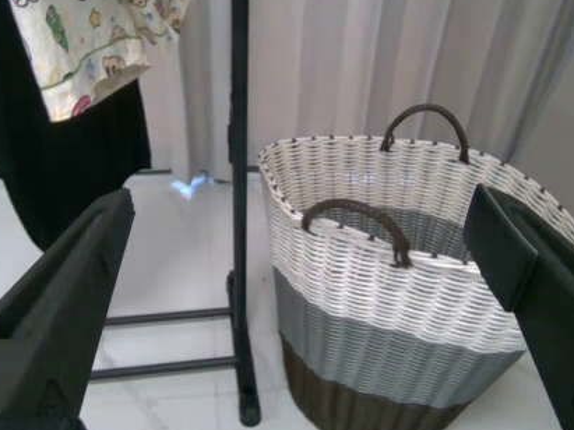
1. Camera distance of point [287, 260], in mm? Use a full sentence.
From the viewpoint of this photo, point [287, 260] is 677 millimeters away.
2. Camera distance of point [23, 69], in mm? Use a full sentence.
From the viewpoint of this photo, point [23, 69] is 549 millimeters away.
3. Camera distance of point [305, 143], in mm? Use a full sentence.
From the viewpoint of this photo, point [305, 143] is 835 millimeters away.
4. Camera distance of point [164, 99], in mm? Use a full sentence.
From the viewpoint of this photo, point [164, 99] is 1440 millimeters away.
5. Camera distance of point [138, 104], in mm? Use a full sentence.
From the viewpoint of this photo, point [138, 104] is 811 millimeters away.
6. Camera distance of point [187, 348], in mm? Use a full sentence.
From the viewpoint of this photo, point [187, 348] is 971 millimeters away.
